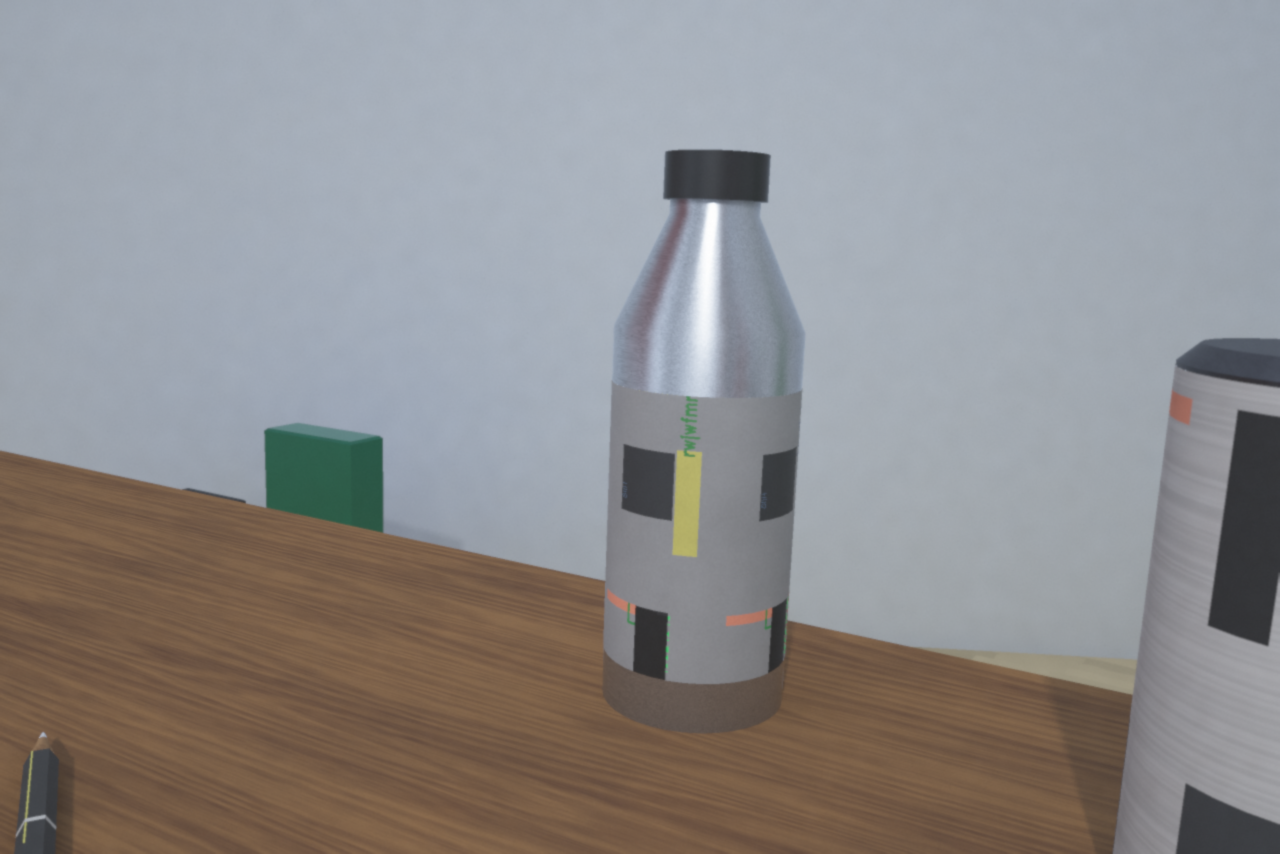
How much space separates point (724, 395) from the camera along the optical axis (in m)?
0.283

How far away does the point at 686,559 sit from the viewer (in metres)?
0.292

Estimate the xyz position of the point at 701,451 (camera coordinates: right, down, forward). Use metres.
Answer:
(0.017, 0.007, 0.286)

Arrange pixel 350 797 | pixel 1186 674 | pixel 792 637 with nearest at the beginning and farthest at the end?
pixel 1186 674, pixel 350 797, pixel 792 637

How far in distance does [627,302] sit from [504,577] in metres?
0.169

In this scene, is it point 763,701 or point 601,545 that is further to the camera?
point 601,545

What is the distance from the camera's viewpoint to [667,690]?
0.300m

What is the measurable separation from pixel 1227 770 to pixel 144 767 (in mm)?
249

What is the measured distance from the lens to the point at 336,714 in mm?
304

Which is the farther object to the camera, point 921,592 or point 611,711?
point 921,592

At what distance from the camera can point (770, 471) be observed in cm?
29.3

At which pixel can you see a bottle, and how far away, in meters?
(703, 460), 0.286 meters

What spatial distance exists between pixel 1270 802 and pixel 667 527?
0.500ft

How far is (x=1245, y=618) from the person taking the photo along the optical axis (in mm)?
190

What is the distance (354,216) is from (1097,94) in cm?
190.6

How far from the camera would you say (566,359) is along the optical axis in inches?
110.33

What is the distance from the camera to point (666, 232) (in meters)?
0.296

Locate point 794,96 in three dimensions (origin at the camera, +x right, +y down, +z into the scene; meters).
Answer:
(0.388, -0.830, 2.650)
